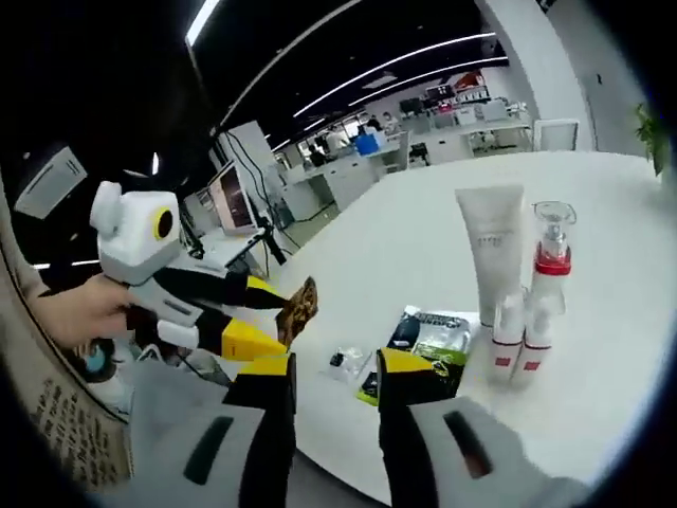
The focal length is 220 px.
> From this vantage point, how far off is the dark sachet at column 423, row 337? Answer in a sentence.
The z-distance from the camera to the dark sachet at column 423, row 337 is 27 cm.
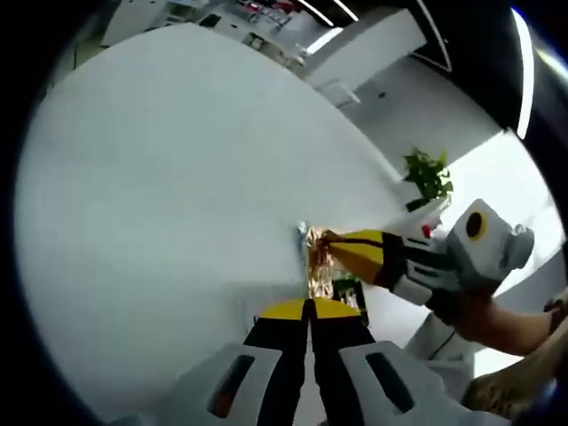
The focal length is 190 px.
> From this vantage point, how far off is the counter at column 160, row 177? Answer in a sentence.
The z-distance from the camera to the counter at column 160, row 177 is 14 cm.
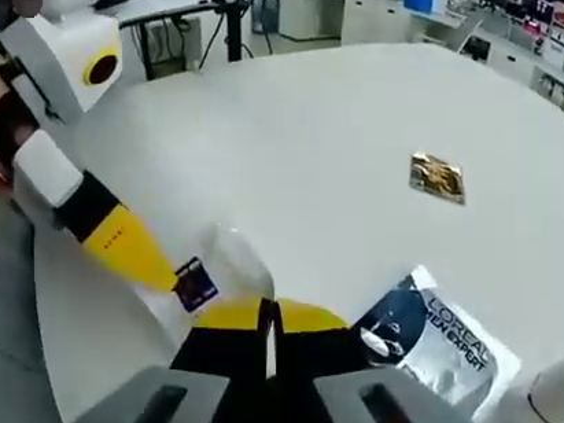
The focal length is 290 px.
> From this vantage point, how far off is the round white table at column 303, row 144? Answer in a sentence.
The z-distance from the camera to the round white table at column 303, row 144 is 30 cm.
